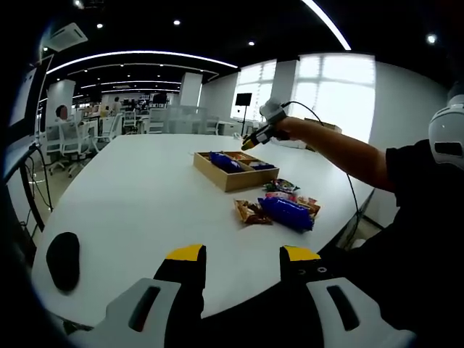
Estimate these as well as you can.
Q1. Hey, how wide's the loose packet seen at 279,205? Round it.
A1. 2 inches

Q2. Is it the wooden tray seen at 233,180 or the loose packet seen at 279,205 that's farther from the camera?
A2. The wooden tray

